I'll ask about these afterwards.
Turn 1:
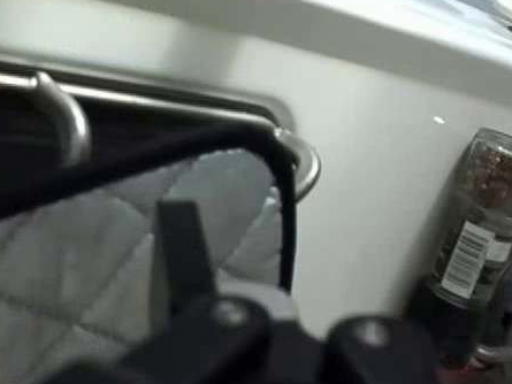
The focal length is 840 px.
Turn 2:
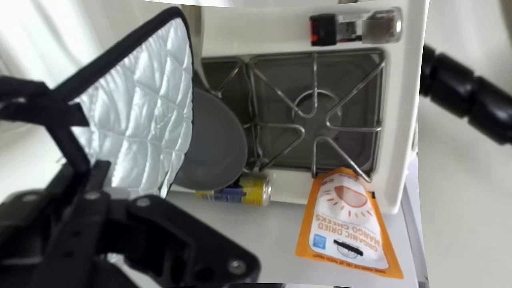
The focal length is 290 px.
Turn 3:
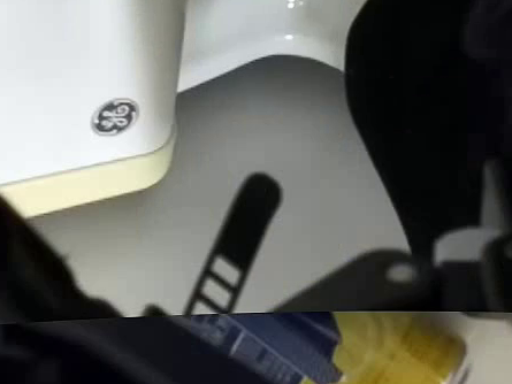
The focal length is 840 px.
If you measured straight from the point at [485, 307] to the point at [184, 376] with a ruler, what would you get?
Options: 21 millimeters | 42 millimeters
42 millimeters
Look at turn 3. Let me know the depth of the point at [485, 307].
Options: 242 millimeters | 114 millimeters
114 millimeters
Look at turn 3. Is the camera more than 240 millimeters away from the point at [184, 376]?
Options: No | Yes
No
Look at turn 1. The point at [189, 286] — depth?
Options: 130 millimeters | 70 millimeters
130 millimeters
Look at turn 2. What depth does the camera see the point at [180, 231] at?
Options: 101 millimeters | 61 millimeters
101 millimeters
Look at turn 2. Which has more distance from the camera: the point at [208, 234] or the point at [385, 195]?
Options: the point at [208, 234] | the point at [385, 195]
the point at [385, 195]
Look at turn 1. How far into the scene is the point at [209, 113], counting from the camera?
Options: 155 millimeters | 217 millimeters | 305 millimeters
217 millimeters
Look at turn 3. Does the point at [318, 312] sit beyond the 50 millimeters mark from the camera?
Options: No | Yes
Yes
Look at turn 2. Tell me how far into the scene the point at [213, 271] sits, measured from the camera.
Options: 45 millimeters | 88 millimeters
88 millimeters
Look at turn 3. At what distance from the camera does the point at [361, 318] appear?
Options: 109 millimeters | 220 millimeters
109 millimeters
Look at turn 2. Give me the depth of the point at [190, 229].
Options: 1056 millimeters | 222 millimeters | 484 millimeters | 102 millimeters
102 millimeters
